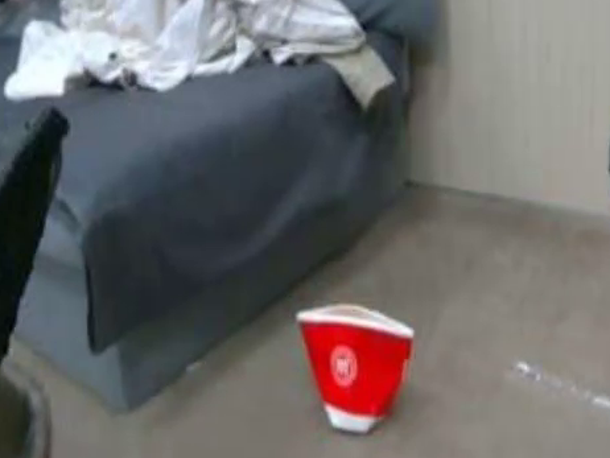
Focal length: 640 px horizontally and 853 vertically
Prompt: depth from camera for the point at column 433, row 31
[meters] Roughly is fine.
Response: 1.21 meters.

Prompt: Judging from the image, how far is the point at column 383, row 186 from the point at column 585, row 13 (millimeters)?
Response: 429 millimeters.

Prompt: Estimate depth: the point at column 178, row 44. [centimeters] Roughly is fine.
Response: 111 centimeters.

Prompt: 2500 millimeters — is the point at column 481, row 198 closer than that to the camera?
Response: Yes.

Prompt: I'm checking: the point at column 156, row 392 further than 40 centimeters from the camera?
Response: Yes.

